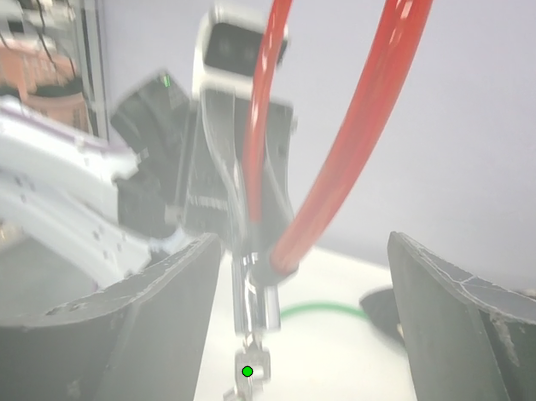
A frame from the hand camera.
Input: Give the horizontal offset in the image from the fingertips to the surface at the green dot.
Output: 2.9 cm left
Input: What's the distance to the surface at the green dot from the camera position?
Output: ~18.6 cm
